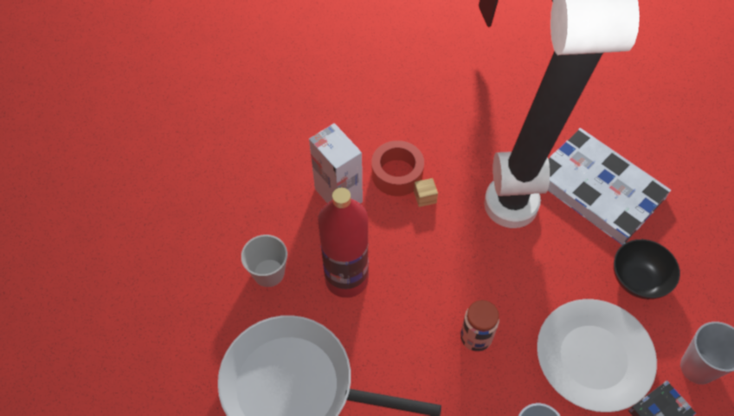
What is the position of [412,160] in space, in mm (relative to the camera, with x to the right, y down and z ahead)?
(98, -102, 1656)

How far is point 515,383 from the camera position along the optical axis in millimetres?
1425

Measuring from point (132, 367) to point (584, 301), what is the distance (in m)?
0.872

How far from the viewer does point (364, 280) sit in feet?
4.902

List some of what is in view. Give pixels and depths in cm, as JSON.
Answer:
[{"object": "bowl", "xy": [646, 269], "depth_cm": 154.1}, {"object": "jar", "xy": [479, 325], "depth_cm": 136.5}]

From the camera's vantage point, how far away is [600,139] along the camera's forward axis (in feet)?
5.620

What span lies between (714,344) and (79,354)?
3.901 ft

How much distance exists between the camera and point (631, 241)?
4.985 ft

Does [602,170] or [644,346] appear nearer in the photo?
[644,346]

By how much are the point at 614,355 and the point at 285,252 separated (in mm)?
657

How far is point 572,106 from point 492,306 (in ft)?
1.291

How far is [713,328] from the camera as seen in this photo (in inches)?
54.19

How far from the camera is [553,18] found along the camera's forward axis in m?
1.066

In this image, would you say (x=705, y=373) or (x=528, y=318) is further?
(x=528, y=318)

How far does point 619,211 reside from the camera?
62.10 inches

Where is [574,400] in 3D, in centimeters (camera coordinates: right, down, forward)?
(37.5, 34.8, 138.5)

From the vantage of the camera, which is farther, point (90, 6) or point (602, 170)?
point (90, 6)

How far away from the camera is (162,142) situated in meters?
1.714
